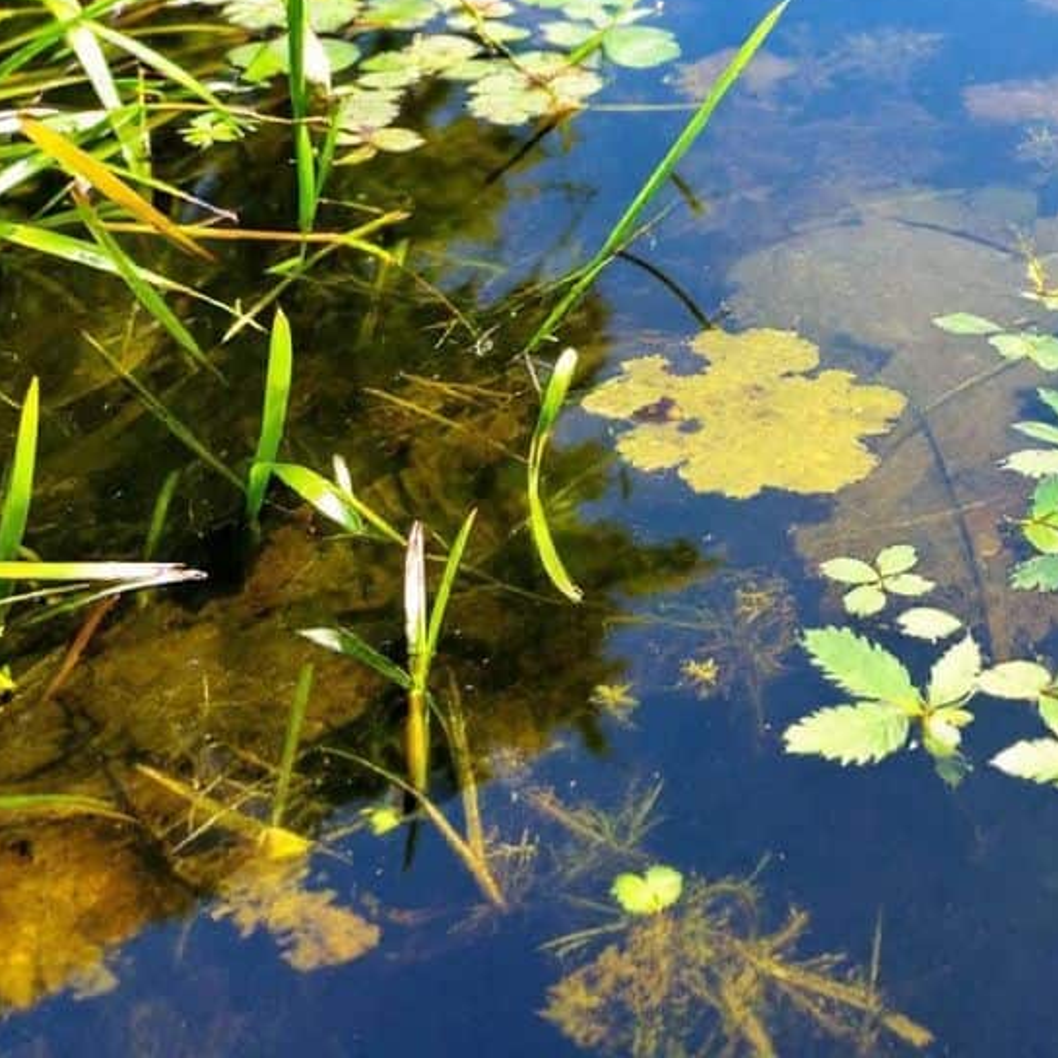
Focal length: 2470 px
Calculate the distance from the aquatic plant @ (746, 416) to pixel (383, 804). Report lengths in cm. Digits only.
25.2
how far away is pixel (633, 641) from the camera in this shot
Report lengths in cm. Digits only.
97.8
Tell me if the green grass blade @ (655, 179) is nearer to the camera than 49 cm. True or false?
False
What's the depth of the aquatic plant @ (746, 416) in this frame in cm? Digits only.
108.5
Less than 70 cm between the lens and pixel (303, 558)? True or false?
False
